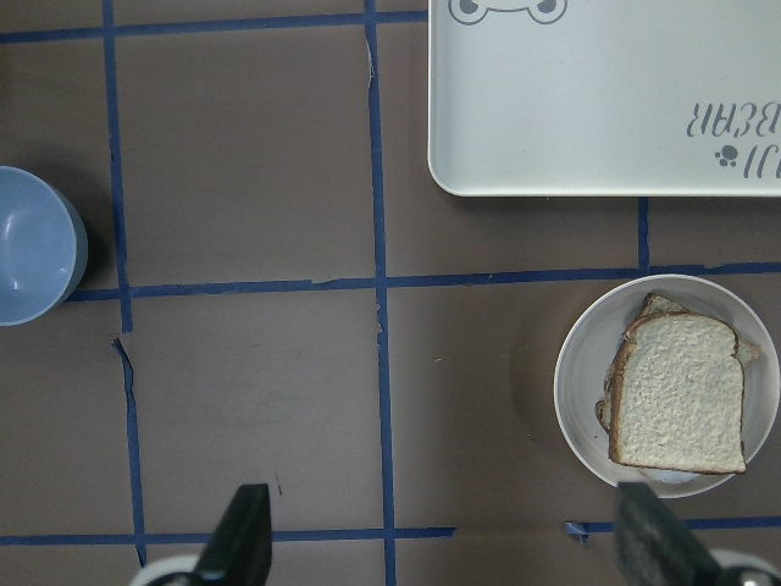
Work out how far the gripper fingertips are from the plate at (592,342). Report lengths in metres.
Approx. 0.393 m

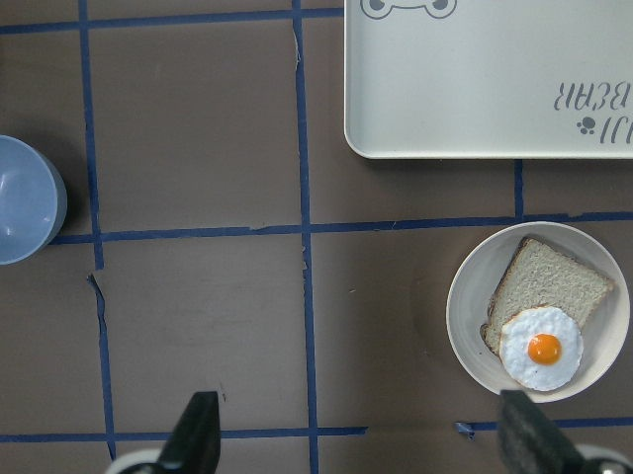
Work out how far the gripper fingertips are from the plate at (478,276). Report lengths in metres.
Approx. 0.389 m

